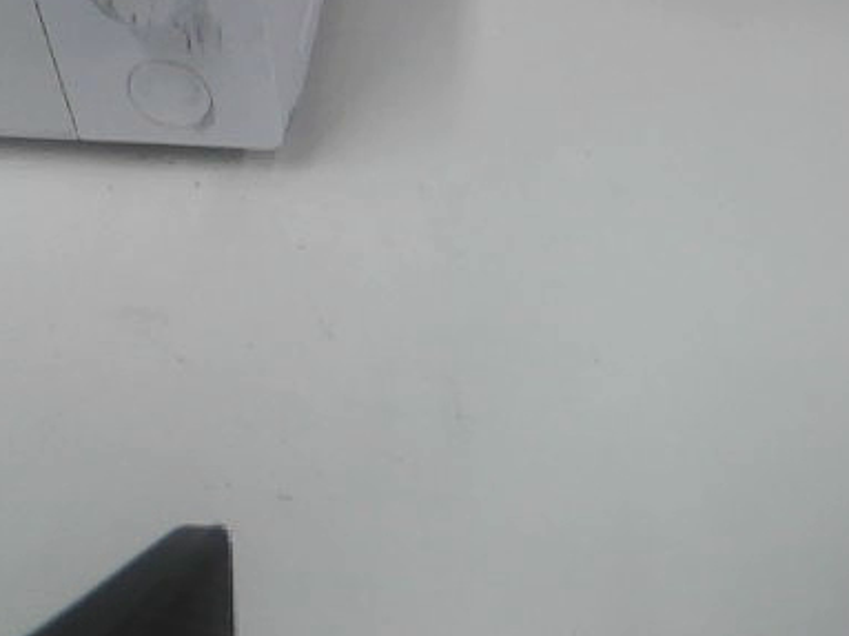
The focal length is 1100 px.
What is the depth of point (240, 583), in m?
0.392
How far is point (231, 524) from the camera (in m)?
0.407
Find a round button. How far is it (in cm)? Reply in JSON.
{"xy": [171, 94], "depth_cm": 49.6}
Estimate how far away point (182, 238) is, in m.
0.503
